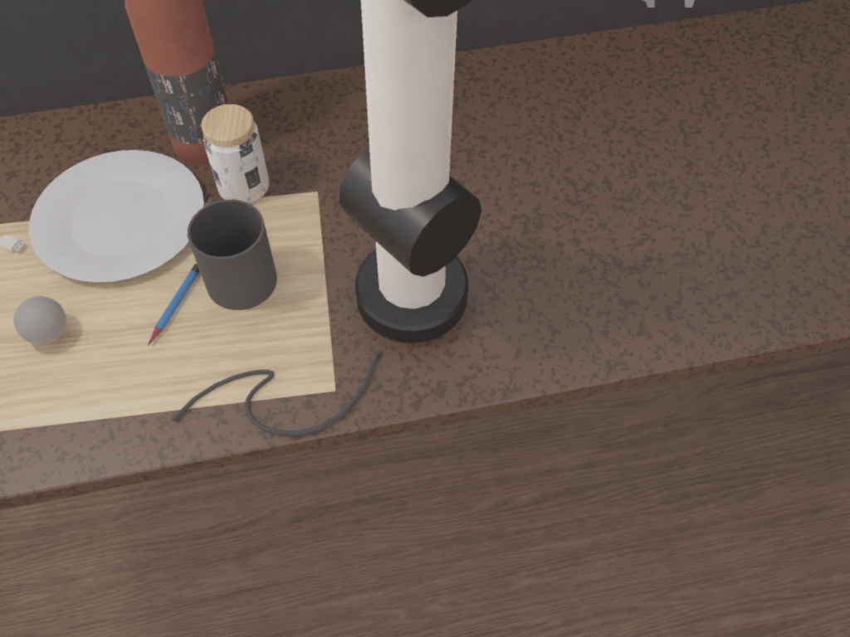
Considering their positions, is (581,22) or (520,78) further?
(581,22)

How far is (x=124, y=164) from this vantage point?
116.9 cm

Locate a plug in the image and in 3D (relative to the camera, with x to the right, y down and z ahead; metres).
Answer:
(12, 243), at (-0.525, -0.095, 1.097)

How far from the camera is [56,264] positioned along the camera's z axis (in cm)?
107.4

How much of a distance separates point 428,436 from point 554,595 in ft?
1.470

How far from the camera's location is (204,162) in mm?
1181

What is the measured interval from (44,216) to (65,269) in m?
0.098

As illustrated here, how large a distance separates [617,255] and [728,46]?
0.454m

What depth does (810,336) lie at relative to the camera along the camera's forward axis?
1.032 meters

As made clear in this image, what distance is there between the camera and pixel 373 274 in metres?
1.039

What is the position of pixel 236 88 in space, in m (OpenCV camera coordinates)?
(-0.276, -0.338, 1.268)

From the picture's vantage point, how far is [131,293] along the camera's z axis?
1.067m

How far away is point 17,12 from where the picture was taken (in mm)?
1243

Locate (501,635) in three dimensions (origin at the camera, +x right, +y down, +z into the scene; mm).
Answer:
(156, 646, 1757)

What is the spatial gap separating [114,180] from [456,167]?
1.515 ft

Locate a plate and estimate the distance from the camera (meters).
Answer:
[114,216], 1.129 meters

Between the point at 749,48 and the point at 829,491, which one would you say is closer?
the point at 749,48

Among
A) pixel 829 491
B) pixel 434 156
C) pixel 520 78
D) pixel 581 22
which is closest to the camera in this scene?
pixel 434 156

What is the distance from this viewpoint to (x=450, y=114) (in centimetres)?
79.8
